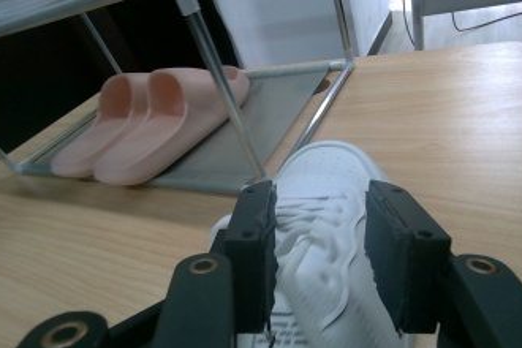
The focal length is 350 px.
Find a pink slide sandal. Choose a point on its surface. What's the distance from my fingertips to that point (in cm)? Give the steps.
Where the fingertips would meet: at (318, 209), depth: about 11.2 cm
Pink slide sandal: at (124, 97), depth: about 50.3 cm
Forward = object depth - fingertip depth = 50.3 - 11.2 = 39.1 cm
Right of the fingertips: about -25.5 cm
Down from the fingertips: about -14.1 cm
Straight-line distance = sqrt(forward^2 + right^2 + down^2) = sqrt(39.1^2 + (-25.5)^2 + (-14.1)^2) = 48.8 cm
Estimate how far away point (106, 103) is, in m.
0.502
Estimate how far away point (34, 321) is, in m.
0.291
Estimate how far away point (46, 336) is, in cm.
5.1
